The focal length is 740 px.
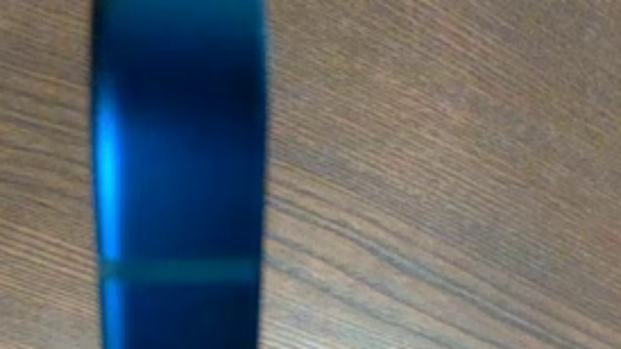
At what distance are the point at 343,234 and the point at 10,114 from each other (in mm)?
127

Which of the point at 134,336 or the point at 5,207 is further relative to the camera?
the point at 5,207

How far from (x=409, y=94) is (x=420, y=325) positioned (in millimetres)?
93

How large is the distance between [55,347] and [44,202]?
0.05 m

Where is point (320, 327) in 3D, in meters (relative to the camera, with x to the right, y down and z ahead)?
(0.003, 0.059, 0.284)

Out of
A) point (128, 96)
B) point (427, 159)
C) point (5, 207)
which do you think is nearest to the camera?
point (128, 96)

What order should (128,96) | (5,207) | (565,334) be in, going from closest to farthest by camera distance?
(128,96) → (5,207) → (565,334)

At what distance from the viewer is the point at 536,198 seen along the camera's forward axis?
12.19 inches

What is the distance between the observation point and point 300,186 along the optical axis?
0.883 ft

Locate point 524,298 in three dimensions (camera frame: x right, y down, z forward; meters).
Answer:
(0.087, 0.052, 0.318)

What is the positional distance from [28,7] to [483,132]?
171 mm

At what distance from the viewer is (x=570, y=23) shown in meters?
0.30

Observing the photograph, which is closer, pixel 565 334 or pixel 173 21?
pixel 173 21

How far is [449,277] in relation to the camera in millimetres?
302

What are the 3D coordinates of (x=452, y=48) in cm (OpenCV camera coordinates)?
(4.9, -4.4, 28.1)

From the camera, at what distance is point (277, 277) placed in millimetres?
273

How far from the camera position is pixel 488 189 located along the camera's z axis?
300 mm

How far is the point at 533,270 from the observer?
0.32 meters

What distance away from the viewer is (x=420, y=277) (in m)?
0.30

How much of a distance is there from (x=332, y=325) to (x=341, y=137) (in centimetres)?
7.3

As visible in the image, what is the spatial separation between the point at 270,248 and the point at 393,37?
8.6 centimetres

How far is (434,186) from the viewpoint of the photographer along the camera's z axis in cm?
29.1

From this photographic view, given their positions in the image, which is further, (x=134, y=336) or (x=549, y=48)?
(x=549, y=48)
